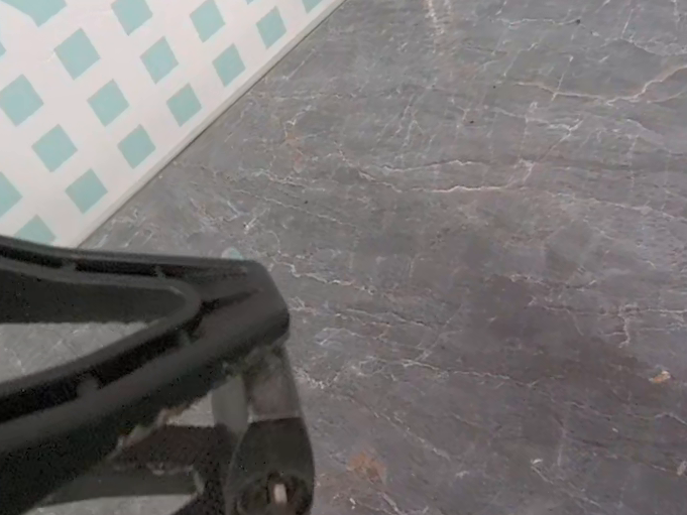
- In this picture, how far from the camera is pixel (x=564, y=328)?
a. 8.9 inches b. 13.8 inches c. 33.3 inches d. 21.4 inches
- b
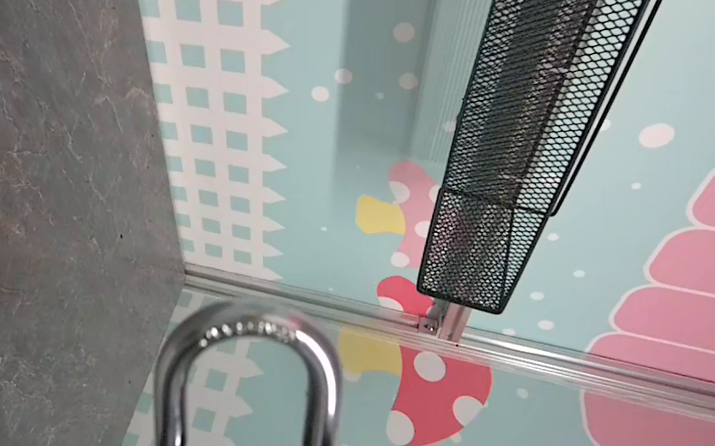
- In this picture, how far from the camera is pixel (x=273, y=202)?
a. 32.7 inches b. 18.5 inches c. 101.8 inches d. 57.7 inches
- a
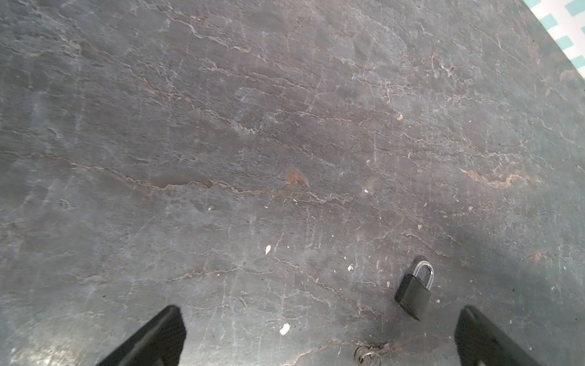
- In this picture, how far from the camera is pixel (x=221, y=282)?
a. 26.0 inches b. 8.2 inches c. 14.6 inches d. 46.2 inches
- b
